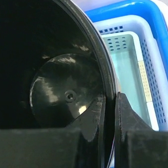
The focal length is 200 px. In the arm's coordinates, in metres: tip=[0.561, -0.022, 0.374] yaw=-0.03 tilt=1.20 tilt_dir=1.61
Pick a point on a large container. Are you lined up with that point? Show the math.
Large container: pixel (12, 43)
Spot straight below the gripper: (108, 96)
Offset right in the image ≈ -0.112 m
Offset up in the image ≈ 0.067 m
Image right, in the arm's axes = (cos(yaw), sin(yaw)) = (cos(-0.03), sin(-0.03)) = (1.000, -0.030)
Image up, in the arm's axes = (-sin(yaw), cos(yaw)) = (0.030, 1.000)
Move = offset right × image right + offset up × image up = -0.112 × (1.000, -0.030) + 0.067 × (0.030, 1.000) = (-0.110, 0.070) m
Goal = tip + move = (0.561, -0.022) + (-0.110, 0.070) = (0.451, 0.048) m
Length of the move = √((-0.110)² + 0.070²) = 0.130 m
Lined up (within 0.02 m)? 0.130 ≥ 0.02, so no
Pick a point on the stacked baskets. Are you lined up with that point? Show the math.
Stacked baskets: pixel (166, 53)
Spot straight below the gripper: (108, 96)
Offset right in the image ≈ 0.071 m
Offset up in the image ≈ 0.111 m
Image right, in the arm's axes = (cos(yaw), sin(yaw)) = (cos(-0.03), sin(-0.03)) = (1.000, -0.030)
Image up, in the arm's axes = (-sin(yaw), cos(yaw)) = (0.030, 1.000)
Move = offset right × image right + offset up × image up = 0.071 × (1.000, -0.030) + 0.111 × (0.030, 1.000) = (0.074, 0.109) m
Goal = tip + move = (0.561, -0.022) + (0.074, 0.109) = (0.635, 0.087) m
Length of the move = √(0.074² + 0.109²) = 0.132 m
Lined up (within 0.02 m)? 0.132 ≥ 0.02, so no
